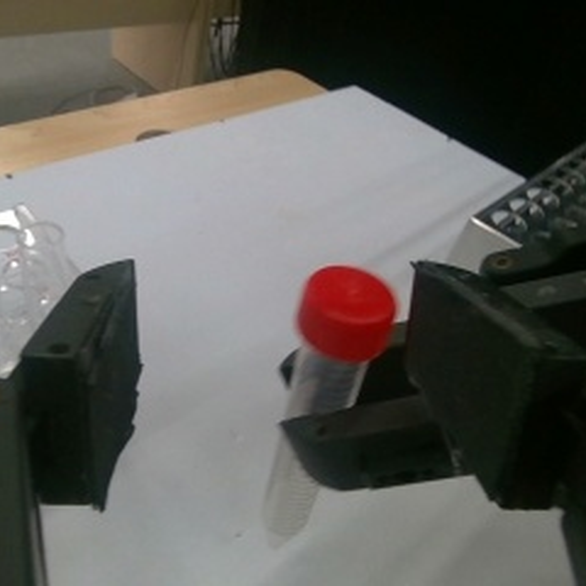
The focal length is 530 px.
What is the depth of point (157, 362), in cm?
27.7
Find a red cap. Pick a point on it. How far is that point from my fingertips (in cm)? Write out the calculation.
Where the fingertips would meet: at (264, 328), depth: about 11.4 cm
Red cap: at (347, 308), depth: about 11.2 cm
Forward = object depth - fingertip depth = 11.2 - 11.4 = -0.2 cm
Right of the fingertips: about 1.8 cm
Down from the fingertips: about -0.4 cm
Straight-line distance = sqrt(forward^2 + right^2 + down^2) = sqrt((-0.2)^2 + 1.8^2 + (-0.4)^2) = 1.9 cm
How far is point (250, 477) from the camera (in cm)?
23.9
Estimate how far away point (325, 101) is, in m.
0.55
